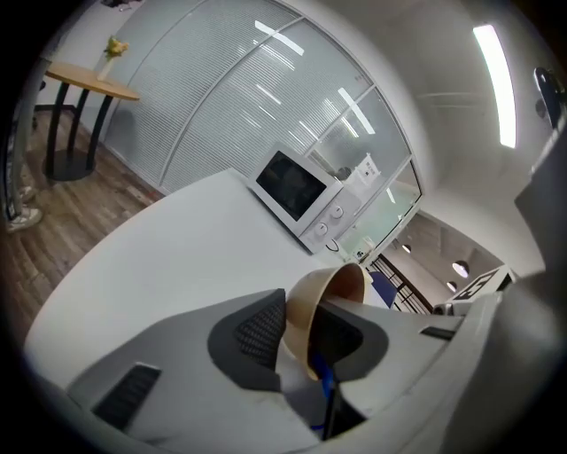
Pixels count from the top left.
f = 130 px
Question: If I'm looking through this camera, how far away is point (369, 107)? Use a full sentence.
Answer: Point (369, 107) lies at roughly 106 cm from the camera.

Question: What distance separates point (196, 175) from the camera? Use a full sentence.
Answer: The range from the camera to point (196, 175) is 107 cm.

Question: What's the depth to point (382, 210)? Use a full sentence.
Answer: In camera coordinates, point (382, 210) has a depth of 182 cm.

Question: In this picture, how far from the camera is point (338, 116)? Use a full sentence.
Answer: The depth at point (338, 116) is 108 cm.

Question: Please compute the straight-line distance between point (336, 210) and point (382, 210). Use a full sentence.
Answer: The estimated distance from point (382, 210) to point (336, 210) is 190 cm.

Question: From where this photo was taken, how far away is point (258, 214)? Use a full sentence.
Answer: The depth of point (258, 214) is 44 cm.

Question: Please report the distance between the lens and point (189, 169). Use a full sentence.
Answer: The depth of point (189, 169) is 103 cm.

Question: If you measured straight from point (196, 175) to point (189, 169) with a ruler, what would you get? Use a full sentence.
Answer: The distance from point (196, 175) to point (189, 169) is 9 cm.

